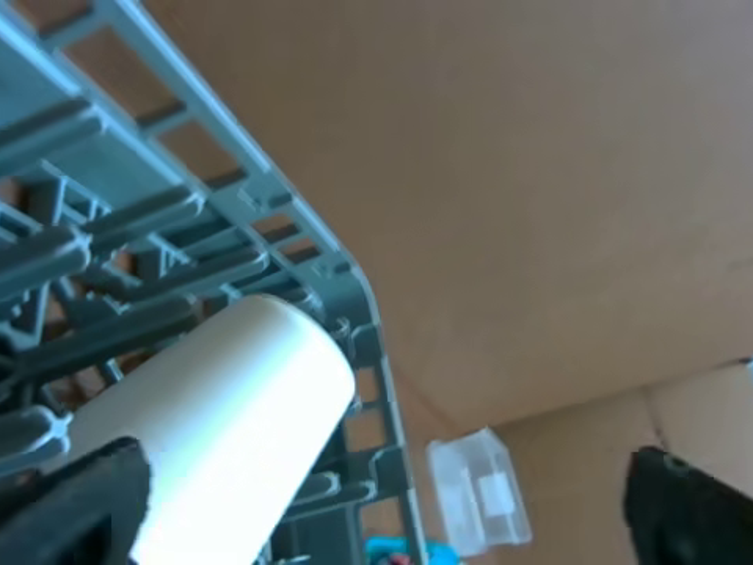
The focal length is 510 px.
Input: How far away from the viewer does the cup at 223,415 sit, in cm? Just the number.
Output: 15.3
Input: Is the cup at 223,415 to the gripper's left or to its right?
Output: left
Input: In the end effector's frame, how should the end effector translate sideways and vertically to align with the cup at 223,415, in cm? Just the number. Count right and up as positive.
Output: [-4.9, -3.0]
